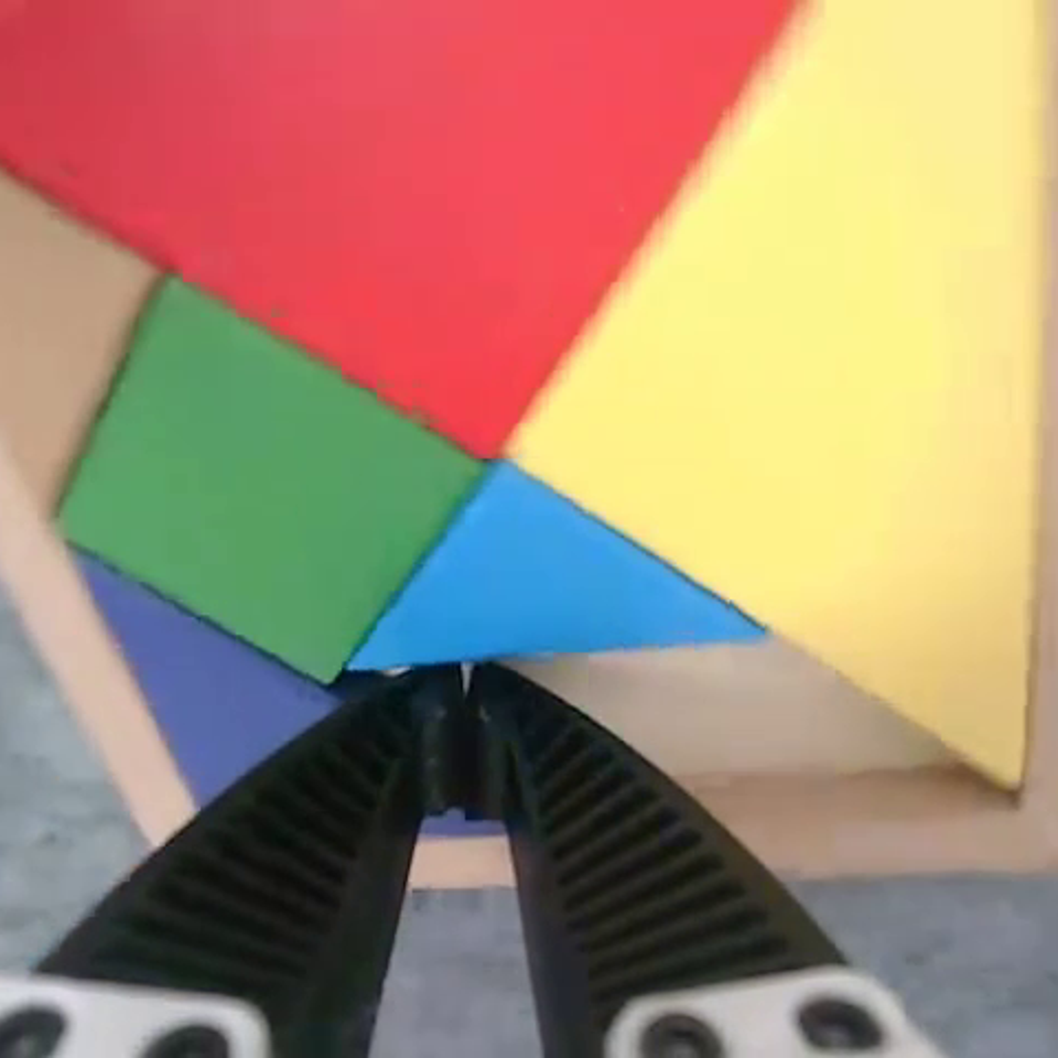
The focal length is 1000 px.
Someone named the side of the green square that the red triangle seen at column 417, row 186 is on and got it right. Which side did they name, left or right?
Right

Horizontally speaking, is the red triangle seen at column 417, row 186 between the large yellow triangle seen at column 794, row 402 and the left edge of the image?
Yes

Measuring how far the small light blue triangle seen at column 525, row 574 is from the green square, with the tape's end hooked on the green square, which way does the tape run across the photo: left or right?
Right

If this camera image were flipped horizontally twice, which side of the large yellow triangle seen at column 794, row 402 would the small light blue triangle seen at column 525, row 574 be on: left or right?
Left

